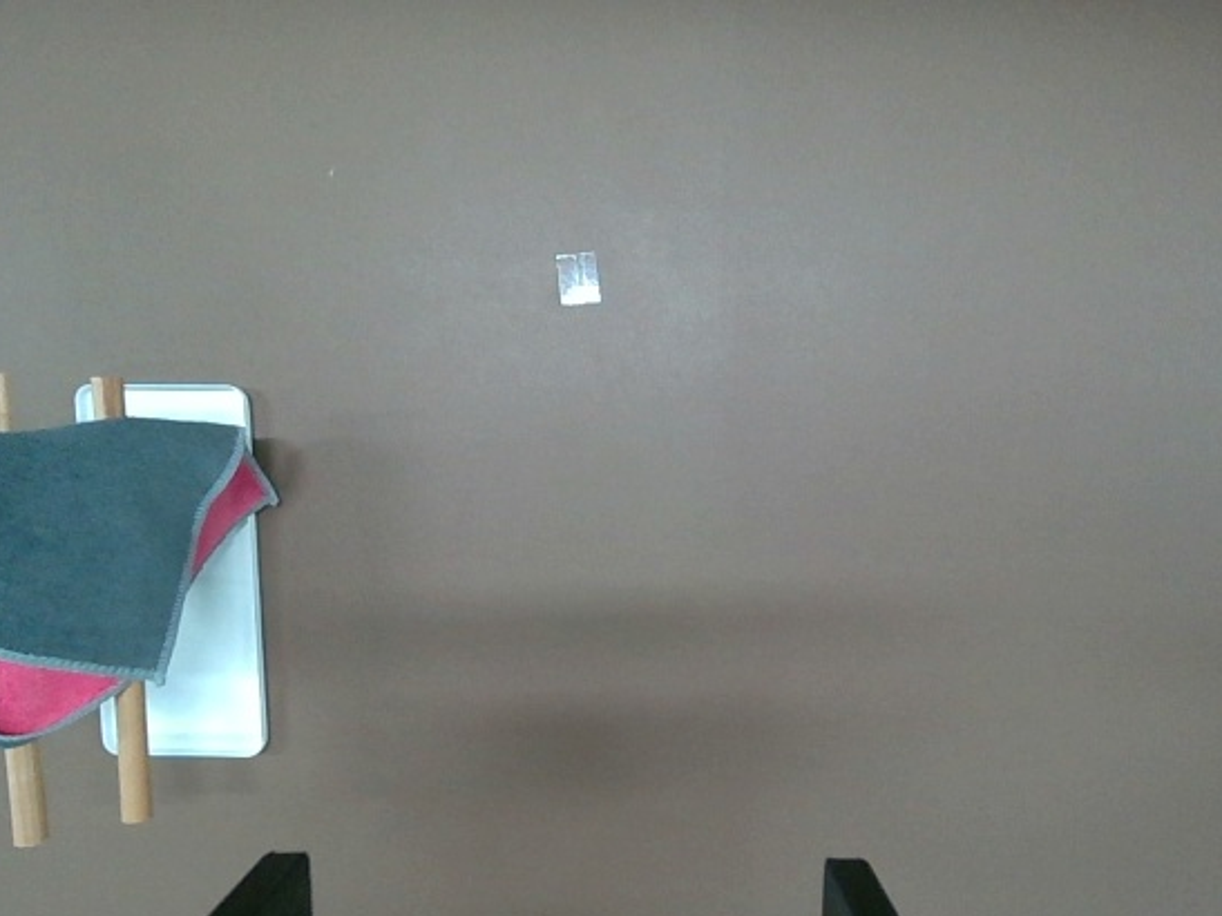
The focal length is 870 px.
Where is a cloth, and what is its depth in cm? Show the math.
Location: (94, 519)
Opposite edges: (102, 700), (122, 421)
Size in pixels = √((122 - 102)² + (700 - 421)²) = 280 px
Actual size ≈ 14.5 cm
Depth = focal length × actual size / size in pixels = 870 × 14.5 / 280 = 45.1 cm
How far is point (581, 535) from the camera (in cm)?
55.0
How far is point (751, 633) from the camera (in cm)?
55.8
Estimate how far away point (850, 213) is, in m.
0.524
